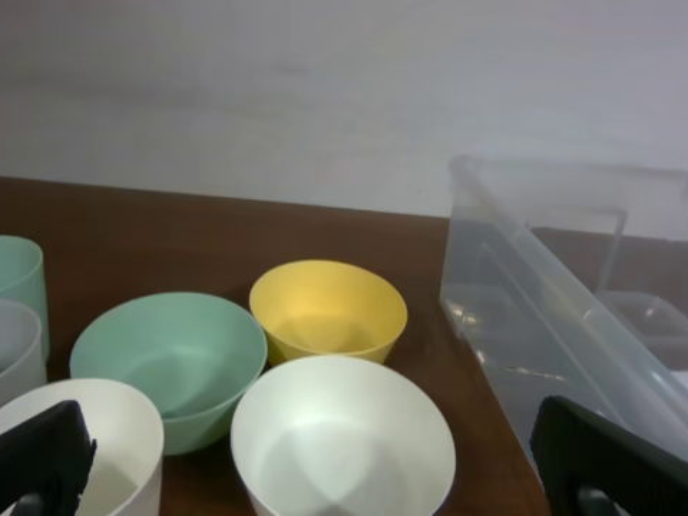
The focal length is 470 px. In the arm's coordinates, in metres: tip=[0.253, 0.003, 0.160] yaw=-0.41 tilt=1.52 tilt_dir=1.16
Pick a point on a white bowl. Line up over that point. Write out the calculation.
White bowl: at (344, 445)
Going straight down, the gripper lands: below the image
Offset right in the image ≈ 0.033 m
Offset up in the image ≈ 0.129 m
Image right, in the arm's axes = (cos(yaw), sin(yaw)) = (cos(-0.41), sin(-0.41)) = (0.917, -0.399)
Image up, in the arm's axes = (-sin(yaw), cos(yaw)) = (0.399, 0.917)
Move = offset right × image right + offset up × image up = 0.033 × (0.917, -0.399) + 0.129 × (0.399, 0.917) = (0.082, 0.105) m
New position = tip + move = (0.253, 0.003) + (0.082, 0.105) = (0.335, 0.108) m
Length of the move = √(0.082² + 0.105²) = 0.133 m
Lined up before moving (within 0.02 m)? 0.133 ≥ 0.02, so no
